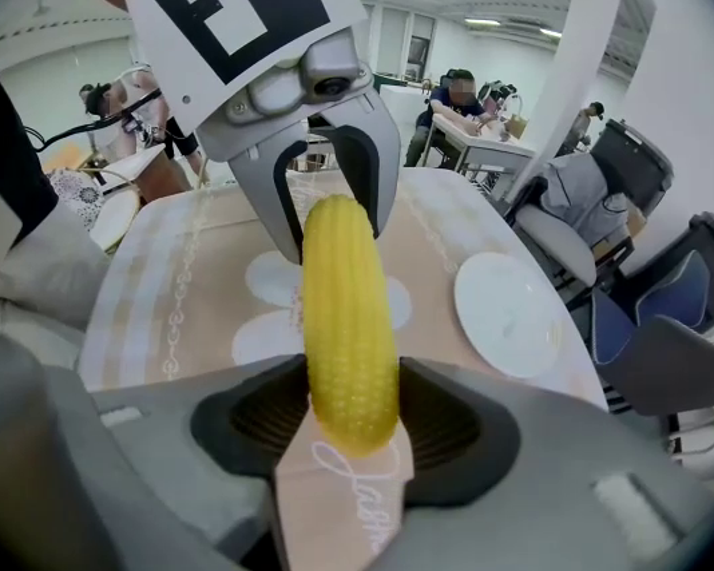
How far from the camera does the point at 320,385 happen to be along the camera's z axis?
0.333 feet

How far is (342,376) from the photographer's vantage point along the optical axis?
0.328ft

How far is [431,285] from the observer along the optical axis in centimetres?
22.3

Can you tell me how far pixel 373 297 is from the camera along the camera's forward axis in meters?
0.116

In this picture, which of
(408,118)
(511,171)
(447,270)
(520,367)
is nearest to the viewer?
(520,367)

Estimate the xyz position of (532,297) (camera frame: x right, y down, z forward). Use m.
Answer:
(0.229, 0.022, 0.217)

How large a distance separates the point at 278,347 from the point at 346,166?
6.88 inches

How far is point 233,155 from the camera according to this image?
0.286 ft

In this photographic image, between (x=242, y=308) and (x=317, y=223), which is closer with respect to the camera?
(x=317, y=223)

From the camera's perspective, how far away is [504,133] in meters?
1.045

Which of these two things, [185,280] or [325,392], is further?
[185,280]

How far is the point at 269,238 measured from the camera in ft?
0.784

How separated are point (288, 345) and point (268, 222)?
4.61 inches

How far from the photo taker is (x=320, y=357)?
0.343ft

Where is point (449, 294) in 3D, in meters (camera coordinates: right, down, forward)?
(0.106, 0.012, 0.219)

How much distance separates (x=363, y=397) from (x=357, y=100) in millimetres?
165

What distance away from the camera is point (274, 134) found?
8.9 centimetres

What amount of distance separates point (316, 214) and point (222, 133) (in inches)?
2.93

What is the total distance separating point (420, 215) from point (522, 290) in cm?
17.5

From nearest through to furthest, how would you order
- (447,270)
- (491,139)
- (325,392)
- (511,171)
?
1. (325,392)
2. (447,270)
3. (491,139)
4. (511,171)

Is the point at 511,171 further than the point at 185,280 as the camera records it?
Yes

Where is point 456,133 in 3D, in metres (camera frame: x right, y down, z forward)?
(0.663, -0.975, 1.014)
